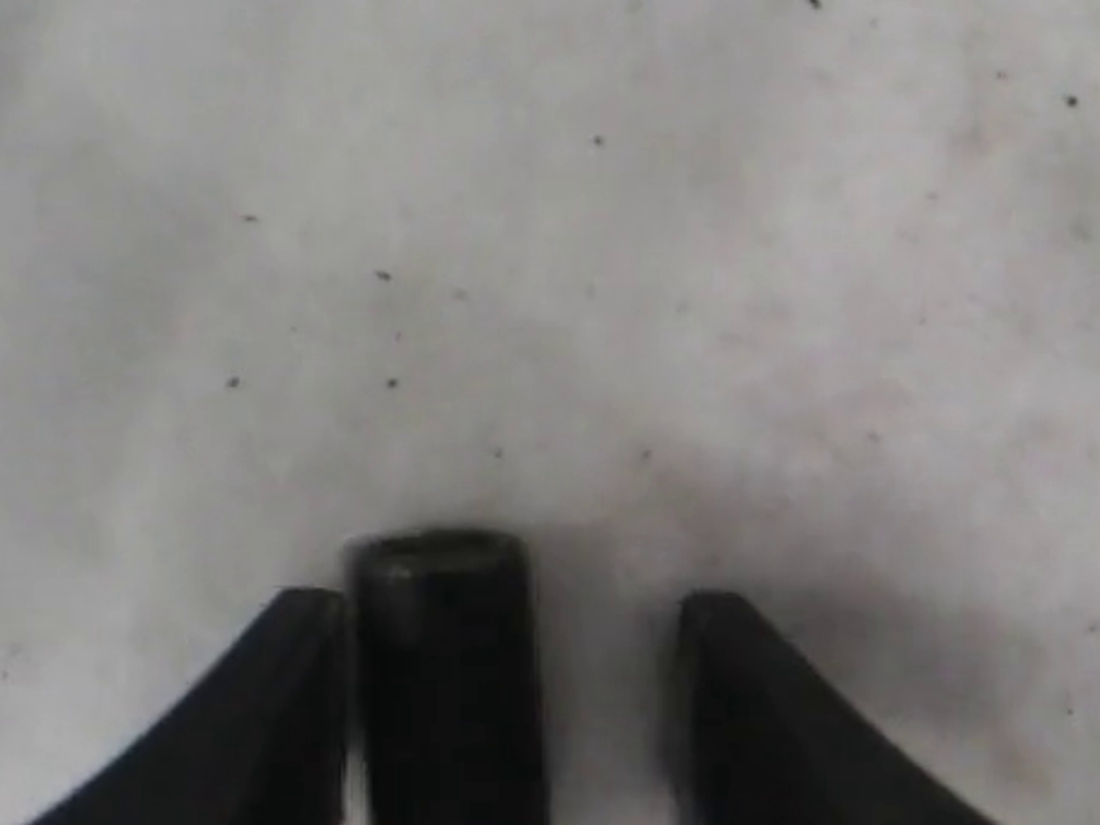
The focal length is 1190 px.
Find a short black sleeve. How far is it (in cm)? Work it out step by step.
Pixel: (443, 729)
Opposite edges: (363, 740), (543, 725)
Apparent size = √((543 - 363)² + (740 - 725)²) = 181 px
Actual size ≈ 1.8 cm
Depth = focal length · actual size / apparent size = 1190 · 1.8 / 181 = 11.8 cm
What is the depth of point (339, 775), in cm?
11.3
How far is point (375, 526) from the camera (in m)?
0.13
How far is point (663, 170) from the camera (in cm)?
12.7
